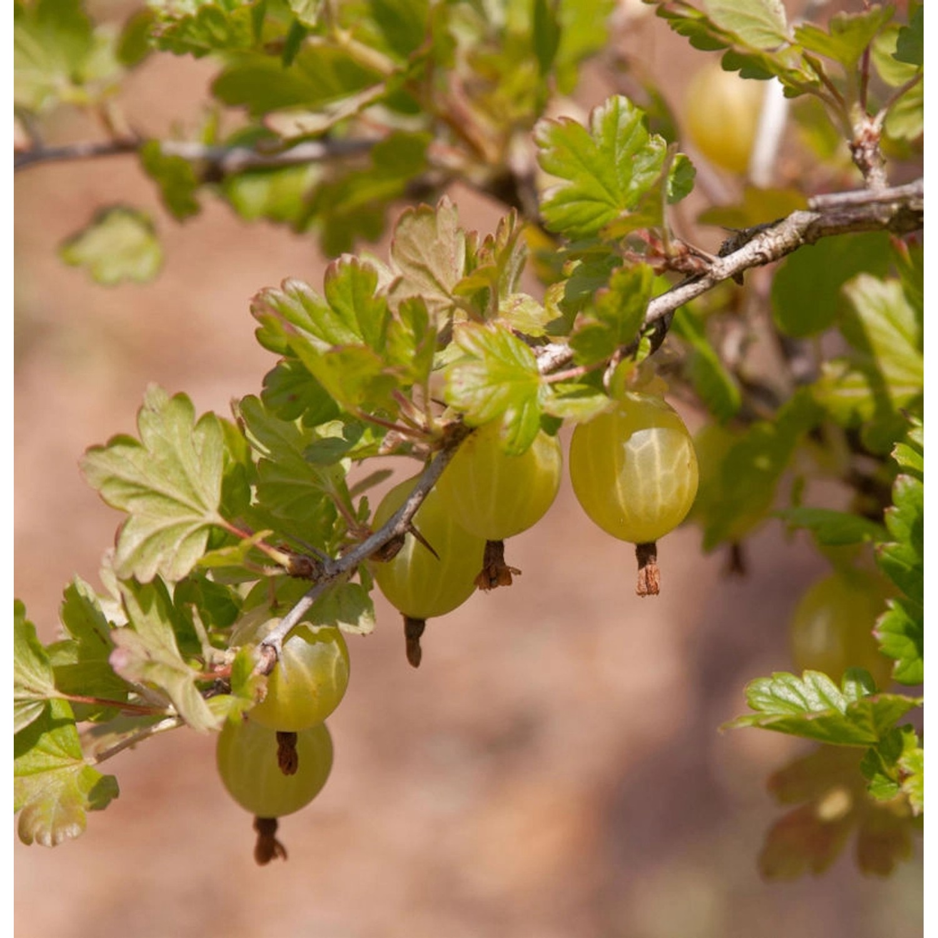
### Could you estimate how far the gooseberry cluster at (446, 576) is from the camera?
about 24.6 cm

### How much length does the gooseberry at (635, 474) have?
about 2.9 cm

### Could you tell me the width of the gooseberry at (635, 474)?
about 1.8 cm

### How wide does the branch at (776, 247) measure?
about 0.5 cm

### Which of the green leaf at (823, 707) and the gooseberry cluster at (446, 576) is the physically bigger object?
the gooseberry cluster

